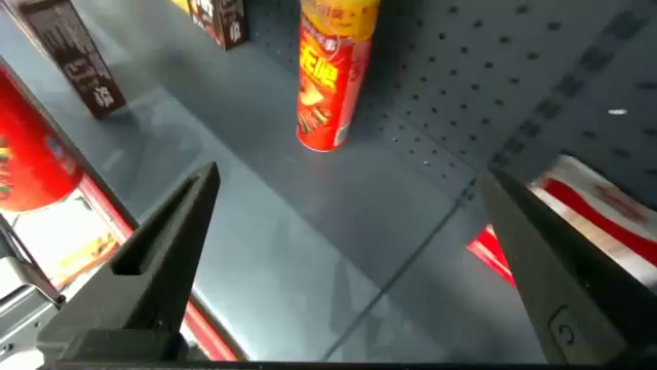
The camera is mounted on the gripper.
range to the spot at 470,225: 41.7 centimetres.
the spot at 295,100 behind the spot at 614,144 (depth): 21.3 centimetres.
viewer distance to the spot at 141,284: 7.1 centimetres.
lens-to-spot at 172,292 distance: 8.3 centimetres.
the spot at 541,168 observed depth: 33.4 centimetres.
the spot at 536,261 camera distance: 8.8 centimetres.
